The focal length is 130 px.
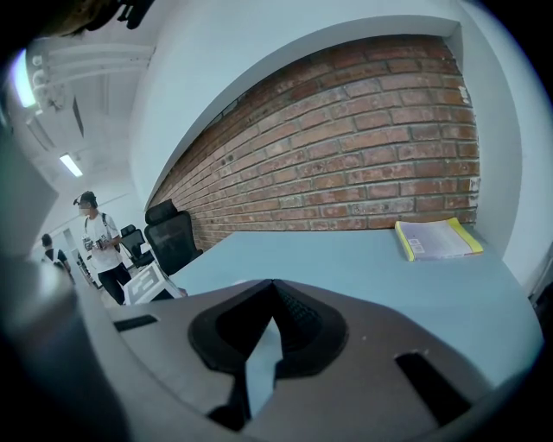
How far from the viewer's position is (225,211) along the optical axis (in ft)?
2.803

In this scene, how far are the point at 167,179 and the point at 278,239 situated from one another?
155.0 cm

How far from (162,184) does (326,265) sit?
2084 mm

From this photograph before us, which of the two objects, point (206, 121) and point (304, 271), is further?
point (206, 121)

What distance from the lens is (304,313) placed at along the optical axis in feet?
0.223

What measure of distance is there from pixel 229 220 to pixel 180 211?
598 millimetres

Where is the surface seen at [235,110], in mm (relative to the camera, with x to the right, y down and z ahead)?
(-193, -517, 510)

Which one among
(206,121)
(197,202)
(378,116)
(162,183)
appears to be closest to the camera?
(378,116)

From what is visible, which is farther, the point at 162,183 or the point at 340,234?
the point at 162,183

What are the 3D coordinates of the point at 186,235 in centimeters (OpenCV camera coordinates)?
(-81.2, 16.5, 104.7)

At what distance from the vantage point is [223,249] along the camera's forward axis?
2.163 feet

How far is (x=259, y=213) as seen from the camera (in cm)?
69.4

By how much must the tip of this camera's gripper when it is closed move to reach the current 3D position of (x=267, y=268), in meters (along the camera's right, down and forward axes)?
(-0.020, 0.119, 0.308)

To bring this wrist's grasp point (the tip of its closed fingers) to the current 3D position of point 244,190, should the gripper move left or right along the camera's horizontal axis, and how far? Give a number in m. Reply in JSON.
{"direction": "left", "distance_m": 0.157}

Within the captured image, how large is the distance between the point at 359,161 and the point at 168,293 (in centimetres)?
56.3

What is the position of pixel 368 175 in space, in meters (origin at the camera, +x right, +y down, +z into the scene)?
(0.315, -0.141, 0.376)

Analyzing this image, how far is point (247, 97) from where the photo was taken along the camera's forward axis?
1.501ft

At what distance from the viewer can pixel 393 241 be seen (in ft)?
1.088

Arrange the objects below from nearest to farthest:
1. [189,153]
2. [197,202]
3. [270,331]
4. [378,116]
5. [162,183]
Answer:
[270,331] → [378,116] → [189,153] → [197,202] → [162,183]

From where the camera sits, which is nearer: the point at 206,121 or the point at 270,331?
the point at 270,331

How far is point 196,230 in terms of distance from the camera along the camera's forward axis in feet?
4.149

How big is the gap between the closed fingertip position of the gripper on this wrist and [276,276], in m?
0.289

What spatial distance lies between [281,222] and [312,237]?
0.184m

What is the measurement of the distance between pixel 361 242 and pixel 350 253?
71mm

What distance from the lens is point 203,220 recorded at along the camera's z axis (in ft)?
3.561

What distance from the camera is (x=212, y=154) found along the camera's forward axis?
2.322 feet

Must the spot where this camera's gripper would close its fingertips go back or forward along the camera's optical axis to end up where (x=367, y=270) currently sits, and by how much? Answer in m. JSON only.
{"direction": "forward", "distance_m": 0.173}
